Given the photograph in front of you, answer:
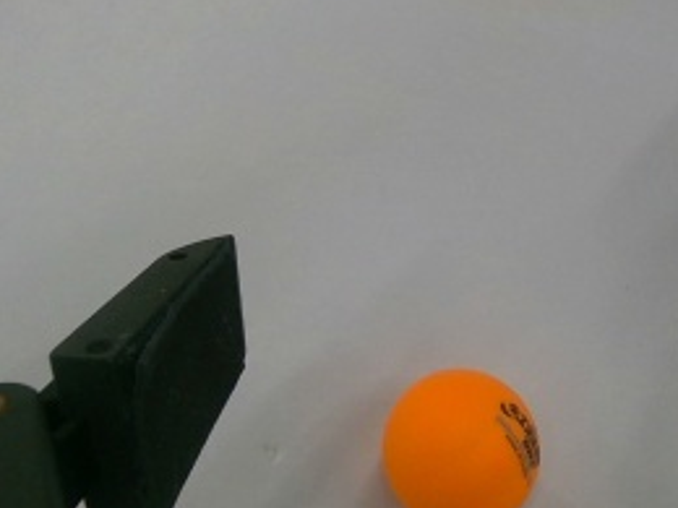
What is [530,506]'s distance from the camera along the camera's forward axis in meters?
0.154

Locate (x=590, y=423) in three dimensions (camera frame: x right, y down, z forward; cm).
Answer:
(8.0, 5.4, 17.0)

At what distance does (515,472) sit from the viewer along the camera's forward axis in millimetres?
127

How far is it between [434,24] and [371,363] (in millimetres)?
198

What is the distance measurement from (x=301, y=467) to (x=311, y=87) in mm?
166

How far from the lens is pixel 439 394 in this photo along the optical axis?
0.446 ft

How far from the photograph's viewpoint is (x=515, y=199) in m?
0.226

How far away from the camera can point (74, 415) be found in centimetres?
7.0

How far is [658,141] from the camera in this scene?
0.833 ft

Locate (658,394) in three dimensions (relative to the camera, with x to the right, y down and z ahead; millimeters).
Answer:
(107, 47, 177)

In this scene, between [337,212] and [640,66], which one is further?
[640,66]

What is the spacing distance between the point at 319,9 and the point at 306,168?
11.4 cm

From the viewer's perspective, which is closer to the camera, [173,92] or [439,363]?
[439,363]

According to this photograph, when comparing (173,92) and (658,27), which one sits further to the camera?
(658,27)

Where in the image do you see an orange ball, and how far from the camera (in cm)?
(460, 449), 12.8 cm

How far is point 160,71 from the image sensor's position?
0.842ft

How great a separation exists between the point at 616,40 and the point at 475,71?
9.6cm

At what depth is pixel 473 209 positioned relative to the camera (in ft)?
0.724
